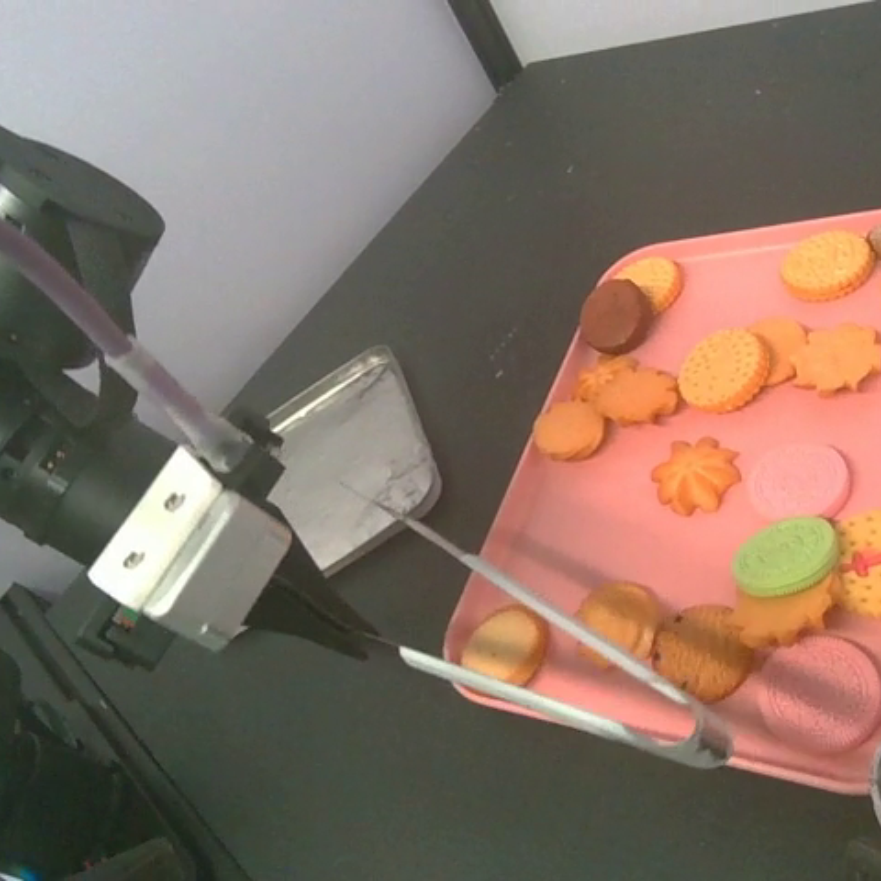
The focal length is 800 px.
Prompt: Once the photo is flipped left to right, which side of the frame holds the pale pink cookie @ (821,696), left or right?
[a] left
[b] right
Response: a

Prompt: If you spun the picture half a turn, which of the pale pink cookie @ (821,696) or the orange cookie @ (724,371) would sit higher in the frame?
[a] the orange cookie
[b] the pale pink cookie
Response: b

